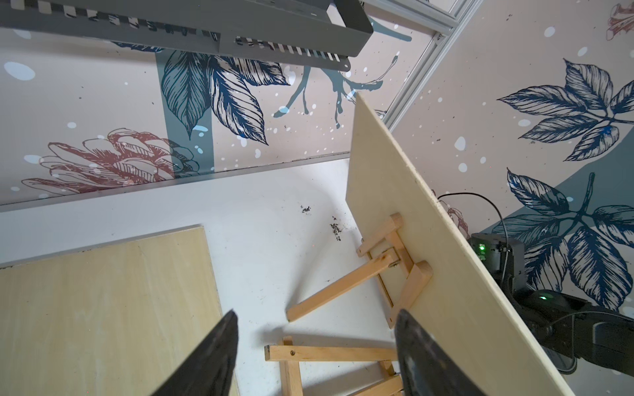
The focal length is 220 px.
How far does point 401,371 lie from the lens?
0.09 meters

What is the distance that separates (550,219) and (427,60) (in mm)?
475

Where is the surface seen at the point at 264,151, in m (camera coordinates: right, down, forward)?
(-0.140, -0.110, 0.619)

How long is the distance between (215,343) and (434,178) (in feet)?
2.43

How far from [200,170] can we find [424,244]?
0.51 metres

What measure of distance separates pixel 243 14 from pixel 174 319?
0.39m

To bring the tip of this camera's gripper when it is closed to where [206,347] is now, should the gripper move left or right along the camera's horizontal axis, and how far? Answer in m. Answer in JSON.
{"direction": "left", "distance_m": 0.036}

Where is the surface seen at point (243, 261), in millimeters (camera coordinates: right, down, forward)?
(-144, 127, 446)

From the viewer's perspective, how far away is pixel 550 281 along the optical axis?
1.656 ft

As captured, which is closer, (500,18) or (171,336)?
(171,336)

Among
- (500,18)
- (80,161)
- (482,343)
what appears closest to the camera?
(482,343)

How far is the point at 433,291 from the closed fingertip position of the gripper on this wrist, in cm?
23.8

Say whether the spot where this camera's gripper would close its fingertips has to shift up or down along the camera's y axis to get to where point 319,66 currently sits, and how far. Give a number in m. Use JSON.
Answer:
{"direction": "up", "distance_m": 0.224}

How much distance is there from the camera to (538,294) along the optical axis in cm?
34.6

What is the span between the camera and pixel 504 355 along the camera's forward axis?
188mm

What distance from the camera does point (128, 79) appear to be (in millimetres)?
353

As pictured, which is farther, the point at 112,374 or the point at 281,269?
the point at 281,269

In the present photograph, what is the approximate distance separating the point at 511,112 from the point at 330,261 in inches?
20.58

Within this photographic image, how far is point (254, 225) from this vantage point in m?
0.50

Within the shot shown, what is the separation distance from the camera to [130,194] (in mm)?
444

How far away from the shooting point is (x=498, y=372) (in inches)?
7.86

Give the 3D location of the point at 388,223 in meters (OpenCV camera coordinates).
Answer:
(0.109, 0.042, 0.334)

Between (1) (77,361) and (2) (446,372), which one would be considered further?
(1) (77,361)

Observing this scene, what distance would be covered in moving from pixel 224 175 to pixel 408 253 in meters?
0.46

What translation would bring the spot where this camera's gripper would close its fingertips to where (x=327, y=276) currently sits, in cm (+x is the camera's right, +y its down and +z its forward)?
(2.5, 12.1, 39.6)

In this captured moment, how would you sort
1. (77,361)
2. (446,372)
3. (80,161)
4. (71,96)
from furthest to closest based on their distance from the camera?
(80,161)
(71,96)
(77,361)
(446,372)

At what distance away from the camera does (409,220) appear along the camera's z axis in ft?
0.95
